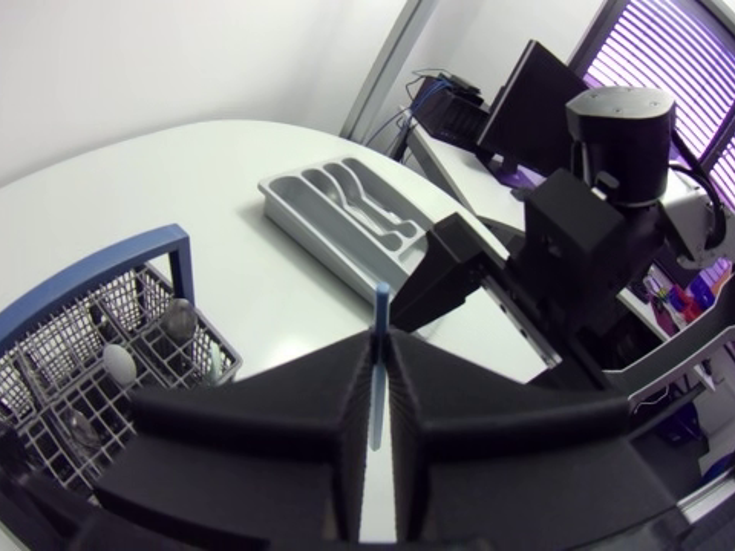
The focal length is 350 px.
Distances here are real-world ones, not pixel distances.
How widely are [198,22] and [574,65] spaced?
204.1 centimetres

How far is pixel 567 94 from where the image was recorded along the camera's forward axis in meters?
1.022

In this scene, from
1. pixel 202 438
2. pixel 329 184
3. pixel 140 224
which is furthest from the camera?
pixel 329 184

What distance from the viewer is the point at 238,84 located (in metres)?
0.732

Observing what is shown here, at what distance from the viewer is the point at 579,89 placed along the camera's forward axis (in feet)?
3.328

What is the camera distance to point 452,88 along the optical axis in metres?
1.197

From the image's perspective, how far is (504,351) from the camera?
0.590 meters

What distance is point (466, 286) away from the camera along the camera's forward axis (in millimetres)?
198

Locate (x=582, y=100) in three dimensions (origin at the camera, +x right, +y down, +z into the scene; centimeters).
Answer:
(11.3, -9.0, 13.9)

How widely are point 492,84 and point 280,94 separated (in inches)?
59.27

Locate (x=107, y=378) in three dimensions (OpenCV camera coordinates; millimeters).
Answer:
(-189, 79, 194)

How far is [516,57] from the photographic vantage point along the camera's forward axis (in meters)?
1.642

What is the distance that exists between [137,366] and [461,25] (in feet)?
7.058

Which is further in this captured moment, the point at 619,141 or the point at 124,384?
the point at 124,384

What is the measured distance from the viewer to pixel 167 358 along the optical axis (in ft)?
0.750

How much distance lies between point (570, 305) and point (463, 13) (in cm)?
203.2

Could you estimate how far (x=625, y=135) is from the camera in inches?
4.72

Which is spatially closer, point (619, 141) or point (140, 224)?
point (619, 141)

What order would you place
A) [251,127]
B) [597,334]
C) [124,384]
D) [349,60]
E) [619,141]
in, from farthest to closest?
[597,334] > [349,60] > [251,127] > [124,384] > [619,141]

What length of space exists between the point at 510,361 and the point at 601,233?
522mm

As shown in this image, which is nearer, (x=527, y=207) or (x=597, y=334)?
(x=527, y=207)

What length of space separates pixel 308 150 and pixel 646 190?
0.759 m

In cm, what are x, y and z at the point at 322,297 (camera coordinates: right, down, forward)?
(-6.6, 3.3, 50.4)
